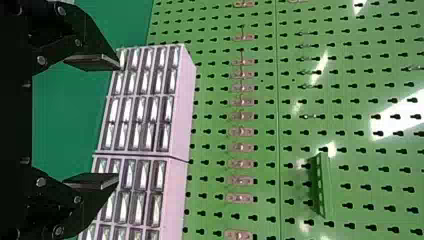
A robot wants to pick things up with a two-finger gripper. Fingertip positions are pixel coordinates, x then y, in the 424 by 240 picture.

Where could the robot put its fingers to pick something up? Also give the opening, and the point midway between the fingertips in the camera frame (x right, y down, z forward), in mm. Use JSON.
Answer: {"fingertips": [[311, 184], [333, 186]], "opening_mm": 54, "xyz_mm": [286, 166, 562]}

